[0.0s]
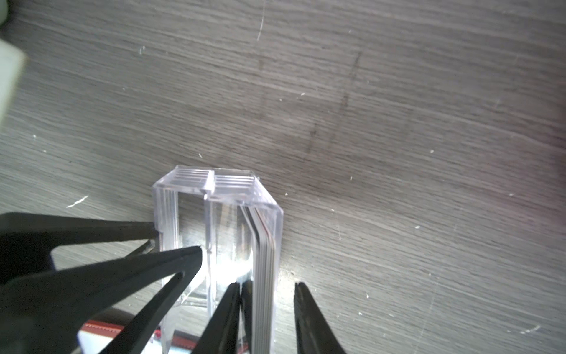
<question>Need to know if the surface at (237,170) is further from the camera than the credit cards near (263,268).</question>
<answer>yes</answer>
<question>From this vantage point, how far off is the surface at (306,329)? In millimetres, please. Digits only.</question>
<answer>69</answer>
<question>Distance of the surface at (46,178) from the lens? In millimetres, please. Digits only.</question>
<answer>159</answer>
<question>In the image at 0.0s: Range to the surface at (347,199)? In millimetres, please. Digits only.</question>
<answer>132</answer>
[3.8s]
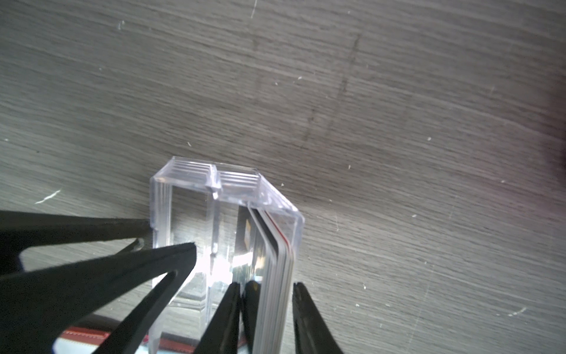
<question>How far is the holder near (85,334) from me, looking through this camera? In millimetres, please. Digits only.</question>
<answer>154</answer>
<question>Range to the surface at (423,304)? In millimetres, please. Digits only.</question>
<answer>140</answer>
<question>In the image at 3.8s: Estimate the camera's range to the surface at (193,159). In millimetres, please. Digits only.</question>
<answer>130</answer>
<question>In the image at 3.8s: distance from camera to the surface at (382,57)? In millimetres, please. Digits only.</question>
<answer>113</answer>
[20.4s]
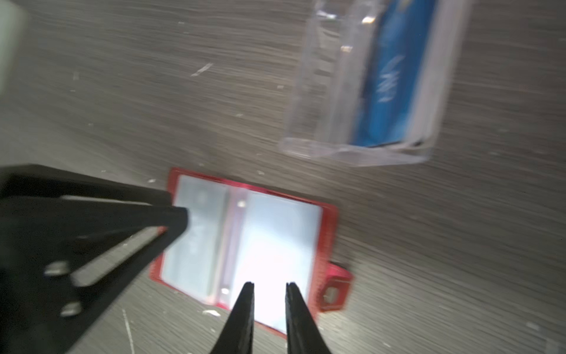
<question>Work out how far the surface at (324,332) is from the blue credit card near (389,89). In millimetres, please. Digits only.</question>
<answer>160</answer>
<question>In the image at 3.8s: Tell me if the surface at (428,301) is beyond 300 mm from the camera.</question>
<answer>no</answer>
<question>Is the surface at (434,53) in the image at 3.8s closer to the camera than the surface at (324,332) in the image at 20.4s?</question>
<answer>yes</answer>
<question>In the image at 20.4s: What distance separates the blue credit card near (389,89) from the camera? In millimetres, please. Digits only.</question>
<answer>100</answer>
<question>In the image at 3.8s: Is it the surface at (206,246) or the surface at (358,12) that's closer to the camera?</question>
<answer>surface at (358,12)</answer>
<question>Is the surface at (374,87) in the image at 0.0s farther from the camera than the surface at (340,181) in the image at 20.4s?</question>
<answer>no</answer>
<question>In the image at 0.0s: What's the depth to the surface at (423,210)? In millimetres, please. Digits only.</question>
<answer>127</answer>
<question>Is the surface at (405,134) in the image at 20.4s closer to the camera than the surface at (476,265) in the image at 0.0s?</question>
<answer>yes</answer>
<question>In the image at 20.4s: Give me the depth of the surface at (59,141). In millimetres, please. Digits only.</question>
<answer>250</answer>
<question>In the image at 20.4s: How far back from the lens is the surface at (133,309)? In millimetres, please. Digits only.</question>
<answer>206</answer>
